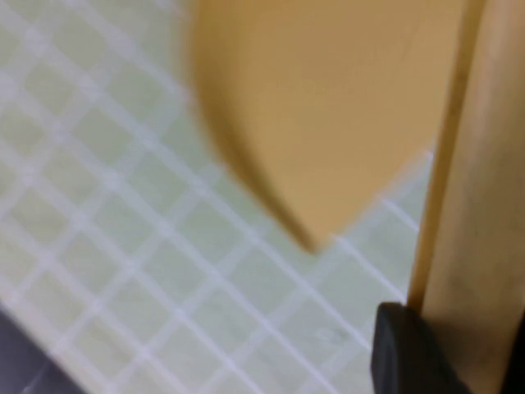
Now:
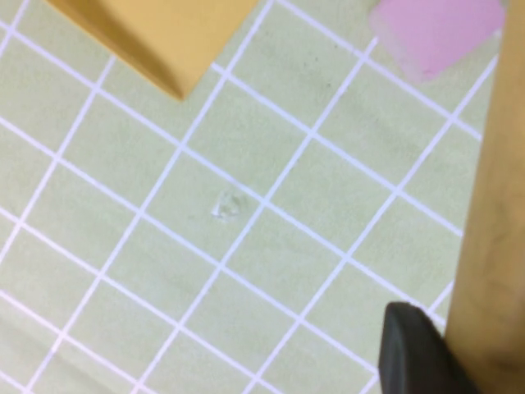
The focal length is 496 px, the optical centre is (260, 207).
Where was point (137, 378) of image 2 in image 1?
out of view
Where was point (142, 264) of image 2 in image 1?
[296, 374]
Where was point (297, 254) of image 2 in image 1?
out of view
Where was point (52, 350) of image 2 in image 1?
out of view
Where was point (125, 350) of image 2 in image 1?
out of view
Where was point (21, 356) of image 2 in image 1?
out of view
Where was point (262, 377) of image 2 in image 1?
out of view
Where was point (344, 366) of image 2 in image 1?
out of view
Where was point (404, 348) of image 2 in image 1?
on the gripper
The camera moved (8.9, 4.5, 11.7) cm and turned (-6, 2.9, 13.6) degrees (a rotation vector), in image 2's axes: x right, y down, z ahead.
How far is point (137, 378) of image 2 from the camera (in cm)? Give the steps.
Same point in image 1: out of view, so can't triangulate
Estimated depth ≈ 26.4 cm
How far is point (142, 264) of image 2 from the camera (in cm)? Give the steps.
Same point in image 1: (296, 374)
Lens distortion: small
Without the rotation = (296, 374) rotated by (6, -2.9, -13.6) degrees = (301, 308)
Shift in x = 301 - 142 = 159 px
Pixels from centre = 301 - 260 = 41 px
Depth = (focal length · move right - pixels from centre · move ahead) / shift = (496 · 8.9 - 41 · 11.7) / 159 = (4414.4 - 479.7) / 159 = 3934.7 / 159 = 24.7 cm
